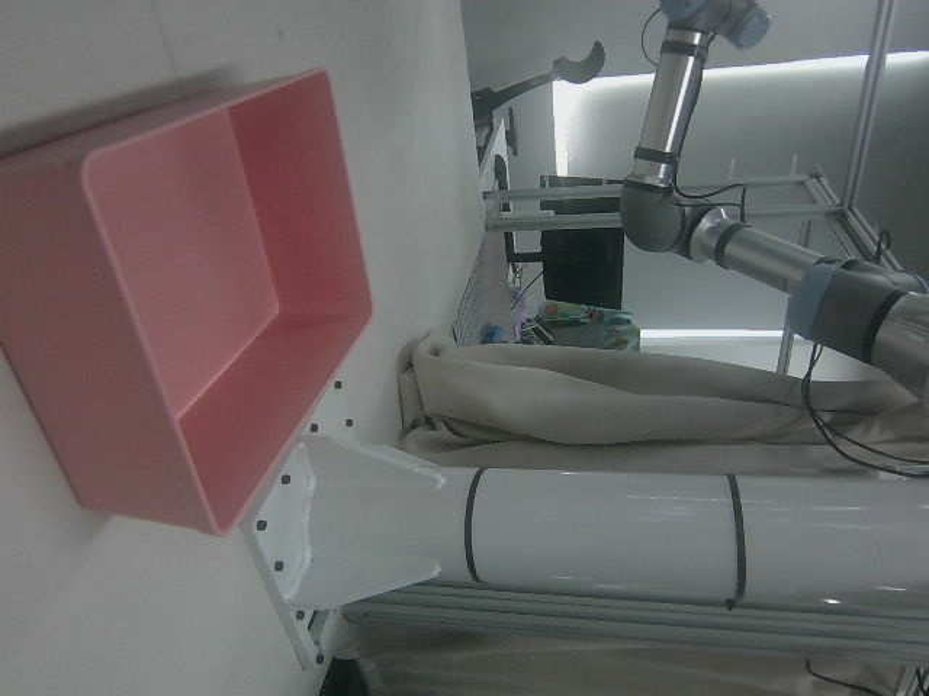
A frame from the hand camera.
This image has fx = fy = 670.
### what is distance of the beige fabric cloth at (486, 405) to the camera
103.9 centimetres

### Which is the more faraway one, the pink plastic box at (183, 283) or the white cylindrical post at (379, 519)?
the white cylindrical post

